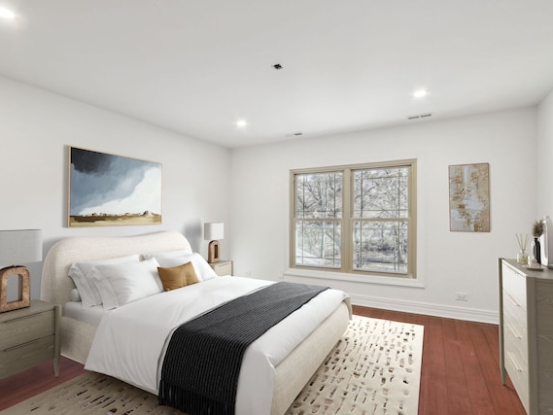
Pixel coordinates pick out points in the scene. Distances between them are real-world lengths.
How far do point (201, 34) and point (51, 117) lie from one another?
2042mm

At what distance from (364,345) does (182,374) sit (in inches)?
78.3

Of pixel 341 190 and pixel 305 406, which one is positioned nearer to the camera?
pixel 305 406

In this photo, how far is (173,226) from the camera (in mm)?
4565

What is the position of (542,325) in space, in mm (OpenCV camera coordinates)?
(1577, 697, 1839)

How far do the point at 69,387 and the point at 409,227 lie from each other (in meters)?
4.31

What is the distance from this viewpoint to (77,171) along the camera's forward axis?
130 inches

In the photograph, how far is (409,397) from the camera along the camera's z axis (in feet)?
7.61

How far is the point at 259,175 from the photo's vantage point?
220 inches

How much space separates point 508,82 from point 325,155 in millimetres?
2518

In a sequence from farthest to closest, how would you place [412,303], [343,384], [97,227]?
[412,303] > [97,227] > [343,384]

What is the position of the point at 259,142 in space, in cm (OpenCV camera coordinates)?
(-32, -117, 545)

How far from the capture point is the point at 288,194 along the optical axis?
533cm

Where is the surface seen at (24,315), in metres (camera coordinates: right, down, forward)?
(-1.99, 0.85, 2.36)

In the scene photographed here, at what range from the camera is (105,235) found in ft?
11.9

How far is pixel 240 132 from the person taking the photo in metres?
4.77

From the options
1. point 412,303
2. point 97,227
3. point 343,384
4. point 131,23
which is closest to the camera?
point 131,23

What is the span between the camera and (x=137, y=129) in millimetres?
4054

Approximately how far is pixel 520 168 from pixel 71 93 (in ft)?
17.3

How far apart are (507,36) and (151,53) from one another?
2.71 meters

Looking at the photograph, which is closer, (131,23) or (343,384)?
(131,23)

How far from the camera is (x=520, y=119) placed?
3.82 m

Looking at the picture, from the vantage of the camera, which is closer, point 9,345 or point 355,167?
point 9,345
